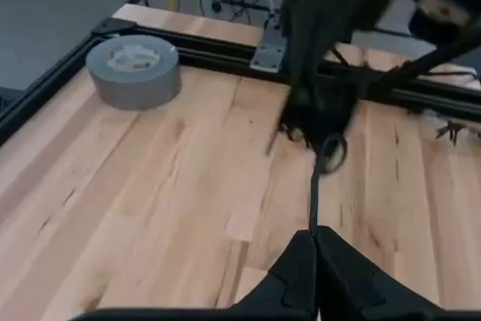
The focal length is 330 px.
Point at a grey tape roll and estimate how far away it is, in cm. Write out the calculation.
Pixel: (131, 62)
Endpoints: (91, 76), (179, 68)
Apparent size = sqrt((179 - 91)^2 + (76 - 68)^2) = 88 px
Real size ≈ 12.5 cm
Depth = focal length * real size / apparent size = 330 * 12.5 / 88 = 46.9 cm
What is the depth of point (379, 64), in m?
0.658
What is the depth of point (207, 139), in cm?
48.5
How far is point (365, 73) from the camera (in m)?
0.595
